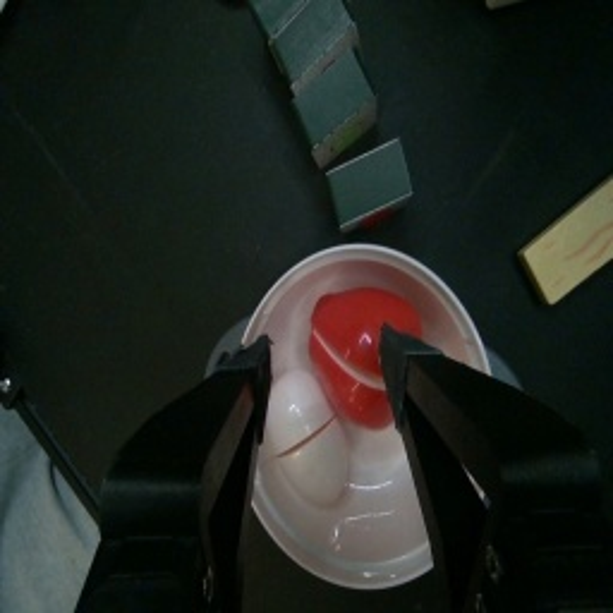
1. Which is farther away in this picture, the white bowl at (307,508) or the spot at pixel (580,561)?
Farther: the white bowl at (307,508)
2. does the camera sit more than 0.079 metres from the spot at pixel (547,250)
yes
